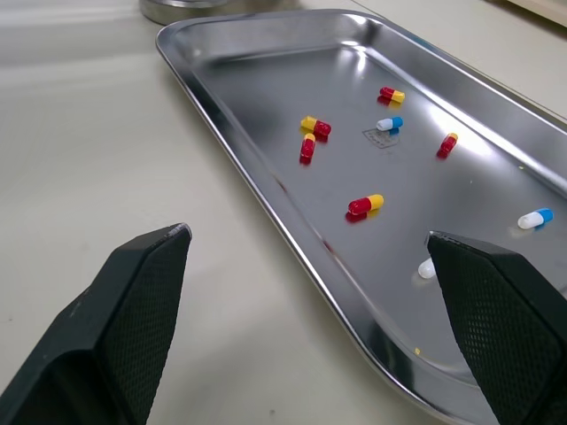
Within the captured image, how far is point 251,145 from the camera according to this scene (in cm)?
20.7

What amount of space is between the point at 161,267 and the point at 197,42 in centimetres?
23.0

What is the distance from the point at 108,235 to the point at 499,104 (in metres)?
0.263

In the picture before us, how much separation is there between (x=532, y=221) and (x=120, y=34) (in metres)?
0.326

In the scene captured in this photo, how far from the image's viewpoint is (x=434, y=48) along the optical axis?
286 mm

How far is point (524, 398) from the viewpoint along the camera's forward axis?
0.208 ft

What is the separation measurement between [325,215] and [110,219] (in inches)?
4.07

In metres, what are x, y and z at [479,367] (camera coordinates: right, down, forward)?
(0.043, 0.034, 0.076)

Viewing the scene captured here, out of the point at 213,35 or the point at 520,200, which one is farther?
the point at 213,35

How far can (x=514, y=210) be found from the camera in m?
0.198

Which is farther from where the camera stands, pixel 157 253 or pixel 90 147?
pixel 90 147

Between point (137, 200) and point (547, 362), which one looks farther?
point (137, 200)

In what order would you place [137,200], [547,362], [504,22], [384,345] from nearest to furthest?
[547,362]
[384,345]
[137,200]
[504,22]

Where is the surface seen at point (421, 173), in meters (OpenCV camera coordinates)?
(0.083, -0.025, 0.210)

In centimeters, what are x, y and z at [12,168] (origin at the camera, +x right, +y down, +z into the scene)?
(-13.8, -2.3, 17.4)

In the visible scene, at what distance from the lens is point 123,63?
255mm

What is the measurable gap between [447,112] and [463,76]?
0.030 metres

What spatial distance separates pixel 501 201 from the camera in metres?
0.202

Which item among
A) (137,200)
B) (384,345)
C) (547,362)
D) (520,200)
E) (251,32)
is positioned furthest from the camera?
(251,32)

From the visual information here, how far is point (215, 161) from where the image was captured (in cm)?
19.5

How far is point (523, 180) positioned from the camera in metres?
0.218

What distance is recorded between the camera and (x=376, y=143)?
22.4 cm

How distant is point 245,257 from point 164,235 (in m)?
0.071
